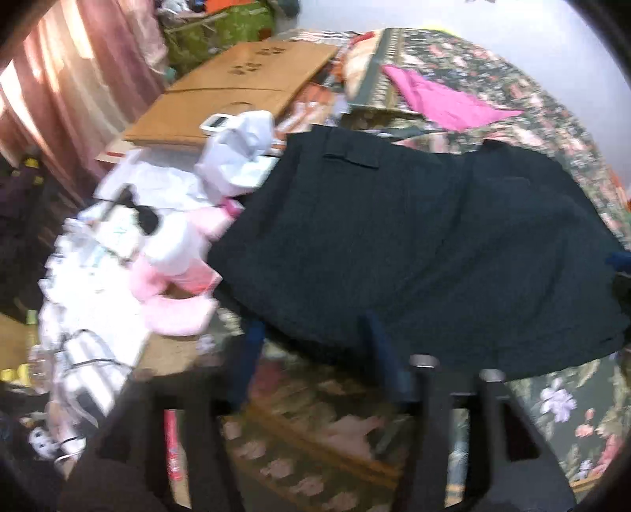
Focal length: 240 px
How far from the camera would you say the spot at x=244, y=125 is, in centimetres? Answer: 28 centimetres.
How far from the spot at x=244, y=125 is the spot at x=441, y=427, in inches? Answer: 13 inches.
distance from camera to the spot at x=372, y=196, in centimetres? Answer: 17 centimetres.
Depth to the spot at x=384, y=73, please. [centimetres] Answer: 34 centimetres.
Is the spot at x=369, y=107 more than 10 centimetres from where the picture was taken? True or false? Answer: True.
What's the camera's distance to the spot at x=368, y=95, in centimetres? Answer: 30 centimetres.
